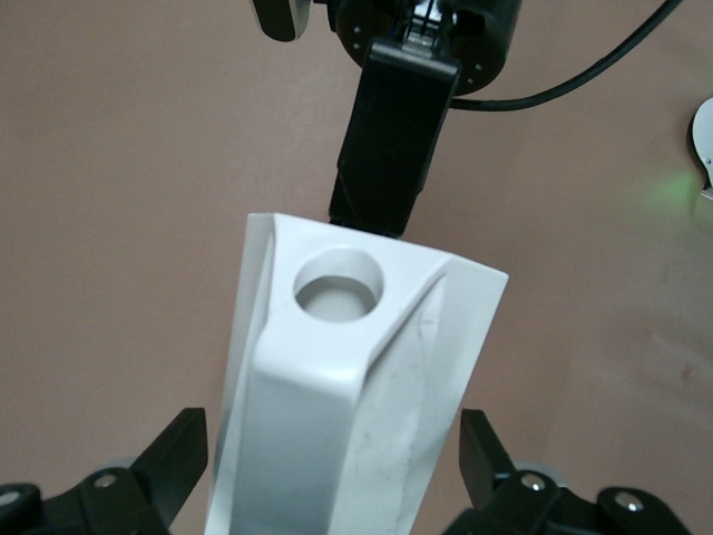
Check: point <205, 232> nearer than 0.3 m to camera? No
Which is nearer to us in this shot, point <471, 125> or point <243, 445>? point <243, 445>
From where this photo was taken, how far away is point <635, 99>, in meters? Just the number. 0.668
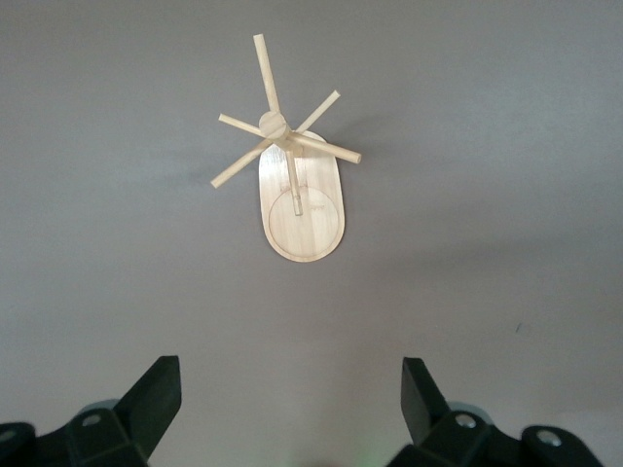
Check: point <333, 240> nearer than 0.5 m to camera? No
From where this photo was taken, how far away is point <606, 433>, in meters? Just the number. 0.689
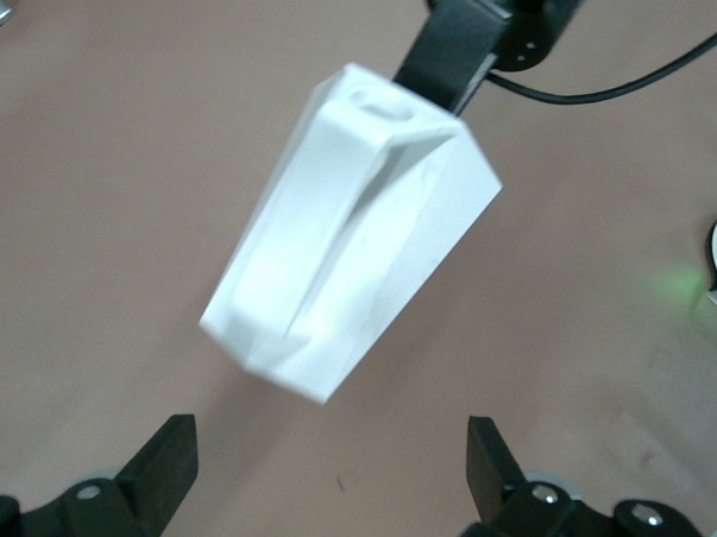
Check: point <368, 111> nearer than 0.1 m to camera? No
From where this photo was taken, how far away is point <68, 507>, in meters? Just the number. 0.100
